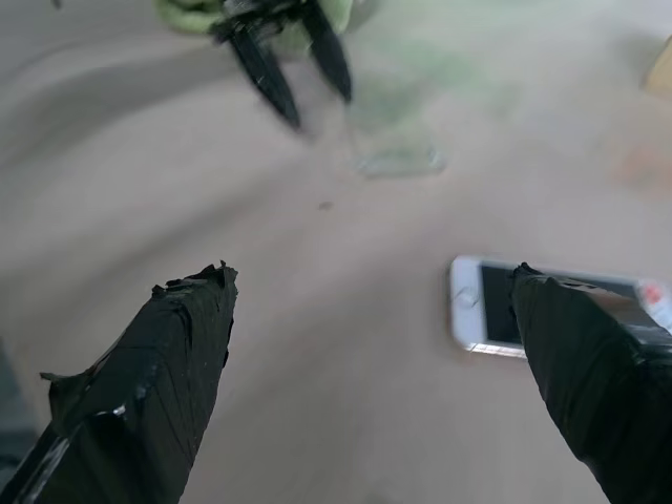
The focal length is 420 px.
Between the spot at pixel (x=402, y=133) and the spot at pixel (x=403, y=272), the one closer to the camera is the spot at pixel (x=403, y=272).
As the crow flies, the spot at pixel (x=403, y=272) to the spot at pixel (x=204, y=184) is 5.0 in.
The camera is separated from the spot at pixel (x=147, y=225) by 8.8 in.
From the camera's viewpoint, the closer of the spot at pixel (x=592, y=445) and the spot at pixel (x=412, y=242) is the spot at pixel (x=592, y=445).
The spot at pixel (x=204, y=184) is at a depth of 9.6 in.
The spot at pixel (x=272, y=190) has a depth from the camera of 9.6 in.
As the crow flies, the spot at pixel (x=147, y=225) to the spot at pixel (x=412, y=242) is 5.7 in.
